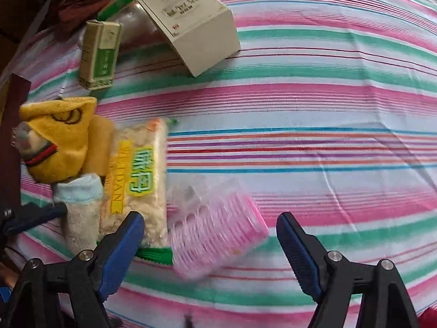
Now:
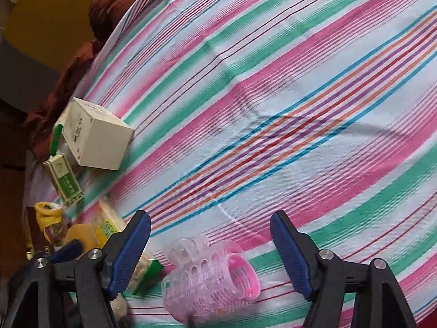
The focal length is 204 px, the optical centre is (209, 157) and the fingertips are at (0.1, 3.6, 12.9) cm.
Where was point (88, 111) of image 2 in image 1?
out of view
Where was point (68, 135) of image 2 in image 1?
[153, 6]
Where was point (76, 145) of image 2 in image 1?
[172, 20]
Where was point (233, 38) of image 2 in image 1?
[372, 49]
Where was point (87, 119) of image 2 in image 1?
[213, 4]
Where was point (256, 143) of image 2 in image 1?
[370, 139]
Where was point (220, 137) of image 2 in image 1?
[344, 116]
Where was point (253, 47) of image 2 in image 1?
[385, 69]
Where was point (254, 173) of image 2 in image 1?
[361, 161]
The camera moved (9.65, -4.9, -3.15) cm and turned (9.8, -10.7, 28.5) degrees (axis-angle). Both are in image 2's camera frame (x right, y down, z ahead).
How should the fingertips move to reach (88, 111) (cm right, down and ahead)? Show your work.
Match in image 1: out of view, so can't triangulate
Depth by eye ≈ 19.5 cm
Right of the camera ≈ -13.6 cm
Down from the camera ≈ -5.1 cm
Offset = (right, down, depth) - fingertips = (-13.6, -5.1, 19.5) - (0.1, 3.6, 12.9) = (-13.7, -8.7, 6.6) cm
Would the fingertips close on that exact spot? no
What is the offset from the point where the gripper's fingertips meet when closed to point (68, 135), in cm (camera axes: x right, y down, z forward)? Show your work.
Match in image 1: (153, 6)
Lens distortion: too large to triangulate
Depth by eye ≈ 21.0 cm
Right of the camera ≈ -17.7 cm
Down from the camera ≈ -2.7 cm
Offset = (right, down, depth) - fingertips = (-17.7, -2.7, 21.0) - (0.1, 3.6, 12.9) = (-17.8, -6.3, 8.1) cm
Would the fingertips close on that exact spot? no
